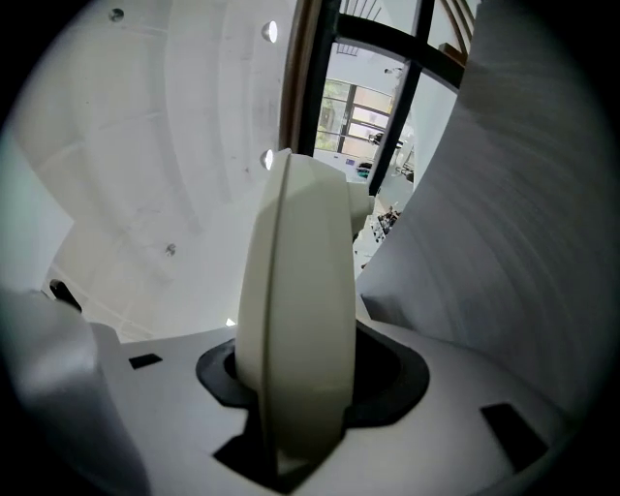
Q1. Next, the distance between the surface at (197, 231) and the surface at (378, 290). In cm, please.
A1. About 422.2 cm.

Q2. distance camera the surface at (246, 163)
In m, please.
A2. About 4.302 m.

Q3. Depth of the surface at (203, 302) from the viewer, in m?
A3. About 2.540 m.

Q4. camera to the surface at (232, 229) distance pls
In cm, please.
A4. About 395.8 cm.

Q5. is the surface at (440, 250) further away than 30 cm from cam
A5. No.

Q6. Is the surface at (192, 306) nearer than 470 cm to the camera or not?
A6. Yes.

